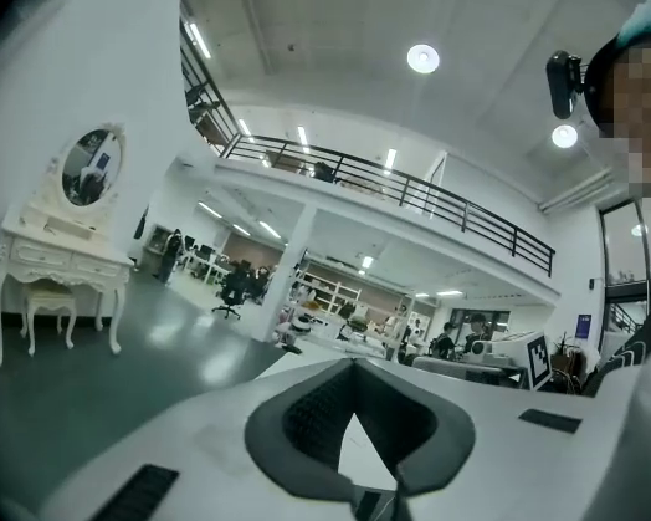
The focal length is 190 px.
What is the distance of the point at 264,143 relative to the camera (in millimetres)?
3976

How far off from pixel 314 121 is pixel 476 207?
498.9 centimetres

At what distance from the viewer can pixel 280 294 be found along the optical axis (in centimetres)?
283.0

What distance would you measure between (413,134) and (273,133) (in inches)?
193.49

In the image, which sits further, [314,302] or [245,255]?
[245,255]

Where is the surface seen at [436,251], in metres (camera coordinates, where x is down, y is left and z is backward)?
(-0.160, -1.855, -2.819)

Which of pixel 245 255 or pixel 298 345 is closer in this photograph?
pixel 298 345

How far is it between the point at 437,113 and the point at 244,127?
21.635 feet

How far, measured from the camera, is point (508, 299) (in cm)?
352.1

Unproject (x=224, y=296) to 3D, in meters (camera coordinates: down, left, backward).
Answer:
(0.795, 2.308, -4.039)

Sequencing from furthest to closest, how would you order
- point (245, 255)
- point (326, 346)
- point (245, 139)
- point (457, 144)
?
point (245, 255) > point (245, 139) > point (457, 144) > point (326, 346)

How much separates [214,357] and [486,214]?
493.9 centimetres

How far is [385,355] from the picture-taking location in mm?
3000

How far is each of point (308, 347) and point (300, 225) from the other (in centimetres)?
237.7

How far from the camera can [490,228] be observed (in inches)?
112.09

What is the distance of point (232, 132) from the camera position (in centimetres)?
383.4

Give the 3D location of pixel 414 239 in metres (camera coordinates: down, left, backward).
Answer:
(-0.350, -1.411, -2.786)

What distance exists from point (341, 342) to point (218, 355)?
1.928 meters

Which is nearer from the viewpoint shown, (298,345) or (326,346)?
(326,346)

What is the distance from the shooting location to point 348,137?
16.751ft

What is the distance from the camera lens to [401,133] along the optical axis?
362.2cm

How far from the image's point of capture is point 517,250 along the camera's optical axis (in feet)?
8.756

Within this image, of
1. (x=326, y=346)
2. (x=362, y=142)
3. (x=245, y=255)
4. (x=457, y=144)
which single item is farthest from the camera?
(x=245, y=255)
